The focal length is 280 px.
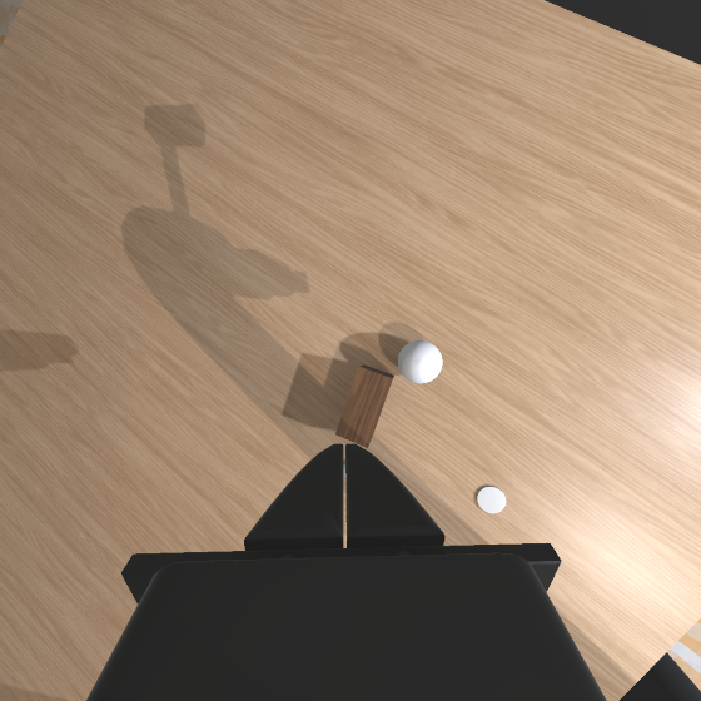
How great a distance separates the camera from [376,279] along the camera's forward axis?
290mm

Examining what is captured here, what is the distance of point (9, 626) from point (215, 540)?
0.354m

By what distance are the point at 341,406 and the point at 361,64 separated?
35.6cm

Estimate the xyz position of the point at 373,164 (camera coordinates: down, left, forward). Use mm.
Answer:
(-191, -24, 291)

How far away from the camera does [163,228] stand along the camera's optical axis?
34.1cm

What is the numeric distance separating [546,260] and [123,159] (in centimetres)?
49.7

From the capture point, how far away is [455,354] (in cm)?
27.4

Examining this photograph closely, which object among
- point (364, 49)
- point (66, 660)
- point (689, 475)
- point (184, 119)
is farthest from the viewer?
point (66, 660)

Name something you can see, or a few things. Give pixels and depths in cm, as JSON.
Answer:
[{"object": "coin", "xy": [491, 500], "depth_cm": 26.5}, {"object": "block", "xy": [364, 404], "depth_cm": 25.6}, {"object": "ball", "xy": [419, 362], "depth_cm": 24.2}]

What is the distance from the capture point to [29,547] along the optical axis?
14.95 inches

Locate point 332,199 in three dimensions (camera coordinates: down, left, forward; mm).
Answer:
(-159, 19, 300)

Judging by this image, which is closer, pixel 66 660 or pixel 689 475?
pixel 689 475

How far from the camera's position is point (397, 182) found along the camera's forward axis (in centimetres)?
28.6

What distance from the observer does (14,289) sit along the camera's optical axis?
0.389 m

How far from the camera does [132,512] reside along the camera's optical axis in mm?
347

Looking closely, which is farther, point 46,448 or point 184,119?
point 46,448

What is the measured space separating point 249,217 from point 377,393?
0.242 metres

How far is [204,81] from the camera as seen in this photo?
332mm
